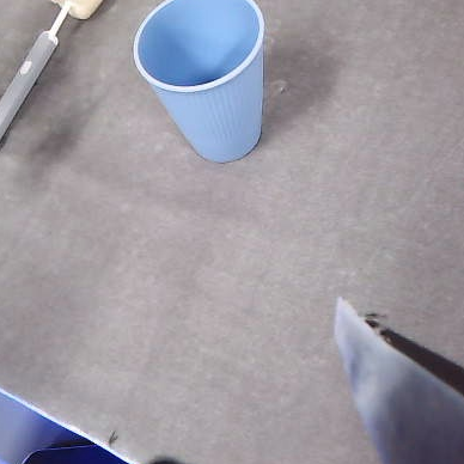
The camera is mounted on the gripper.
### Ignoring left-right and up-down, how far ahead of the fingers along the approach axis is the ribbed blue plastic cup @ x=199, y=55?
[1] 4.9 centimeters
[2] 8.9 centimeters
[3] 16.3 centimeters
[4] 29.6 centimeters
4

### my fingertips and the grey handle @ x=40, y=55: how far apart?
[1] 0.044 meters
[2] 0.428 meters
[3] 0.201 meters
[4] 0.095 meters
2

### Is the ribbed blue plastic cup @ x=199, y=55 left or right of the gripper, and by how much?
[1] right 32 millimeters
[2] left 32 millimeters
1

